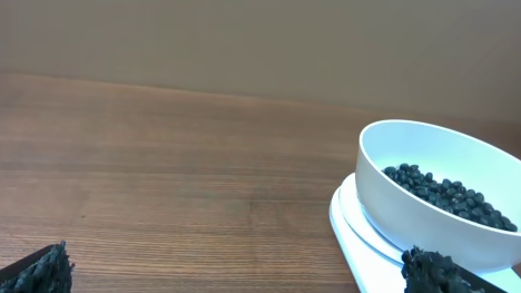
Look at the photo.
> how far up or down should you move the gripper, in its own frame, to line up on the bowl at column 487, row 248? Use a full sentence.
The up/down offset of the bowl at column 487, row 248 from the tool axis, in the gripper frame, is 4.1 inches down.
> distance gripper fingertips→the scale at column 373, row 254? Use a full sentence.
The Euclidean distance from the gripper fingertips to the scale is 9.8 inches.
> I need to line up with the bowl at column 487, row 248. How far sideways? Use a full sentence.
The off-center distance of the bowl from the gripper centerline is 6.5 inches right.
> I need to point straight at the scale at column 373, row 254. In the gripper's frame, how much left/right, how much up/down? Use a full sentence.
The alignment correction needed for the scale at column 373, row 254 in gripper coordinates is 4.3 inches right and 6.0 inches down.
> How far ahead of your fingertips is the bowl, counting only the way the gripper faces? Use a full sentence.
The bowl lies ahead of the gripper tips, along the gripper axis, by 4.6 inches.
